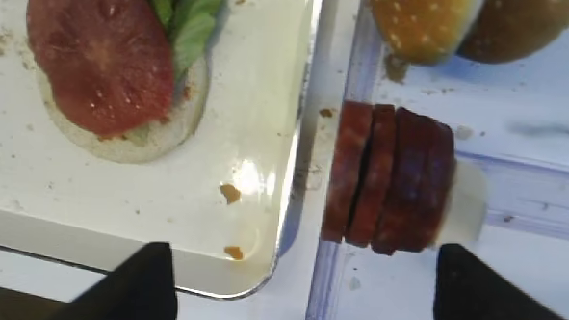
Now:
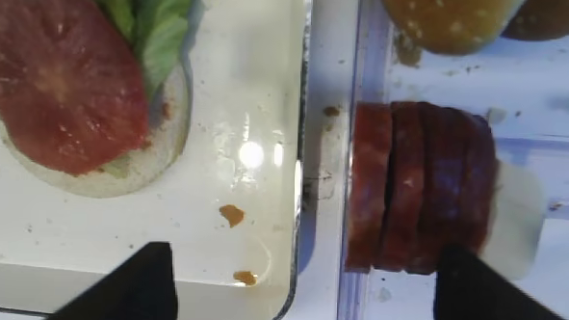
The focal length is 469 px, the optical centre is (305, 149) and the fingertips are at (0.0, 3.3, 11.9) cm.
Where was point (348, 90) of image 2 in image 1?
[341, 95]
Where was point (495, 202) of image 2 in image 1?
[450, 195]
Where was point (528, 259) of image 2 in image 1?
[472, 242]
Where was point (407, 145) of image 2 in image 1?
[382, 134]
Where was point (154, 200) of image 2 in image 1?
[164, 171]
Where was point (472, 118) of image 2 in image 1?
[439, 124]
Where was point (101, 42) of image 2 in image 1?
[143, 26]
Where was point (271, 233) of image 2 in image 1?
[261, 215]
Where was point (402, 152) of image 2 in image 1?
[378, 140]
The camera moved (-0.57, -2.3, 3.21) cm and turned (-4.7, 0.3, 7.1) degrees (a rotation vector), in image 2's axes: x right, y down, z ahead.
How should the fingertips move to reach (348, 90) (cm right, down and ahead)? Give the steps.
In image 1: (341, 95)
Lens distortion: small
With the camera's turn undone = (341, 95) rotated by (4.7, -0.3, -7.1) degrees = (330, 52)
Disparity in y = 52 - 90 = -38 px
Pixels from centre = 52 - 149 = -97 px
Depth = (focal length * move down - pixels from centre * move ahead) / disparity = (469 * (-2.3) - (-97) * 3.21) / (-38) = (-1078.7 - (-311.37)) / (-38) = -767.33 / (-38) = 20.2 cm
Right of the camera = (x - centre x) * depth / focal length = (348 - 305) * 20.2 / 469 = 1.9 cm
Down from the camera = (y - centre y) * depth / focal length = (90 - 149) * 20.2 / 469 = -2.5 cm
Offset = (right, down, depth) - fingertips = (1.9, -2.5, 20.2) - (0.0, 3.3, 11.9) = (1.9, -5.8, 8.3) cm
Would closing now pinch that exact spot? no
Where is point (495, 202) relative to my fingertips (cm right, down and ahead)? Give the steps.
In image 1: (450, 195)
Lens distortion: small
With the camera's turn undone = (450, 195) rotated by (4.7, -0.3, -7.1) degrees = (449, 138)
Disparity in y = 138 - 202 = -64 px
Pixels from centre = 138 - 149 = -11 px
Depth = (focal length * move down - pixels from centre * move ahead) / disparity = (469 * (-2.3) - (-11) * 3.21) / (-64) = (-1078.7 - (-35.31)) / (-64) = -1043.39 / (-64) = 16.3 cm
Right of the camera = (x - centre x) * depth / focal length = (495 - 305) * 16.3 / 469 = 6.6 cm
Down from the camera = (y - centre y) * depth / focal length = (202 - 149) * 16.3 / 469 = 1.8 cm
Offset = (right, down, depth) - fingertips = (6.6, 1.8, 16.3) - (0.0, 3.3, 11.9) = (6.6, -1.5, 4.4) cm
Would closing now pinch that exact spot? no
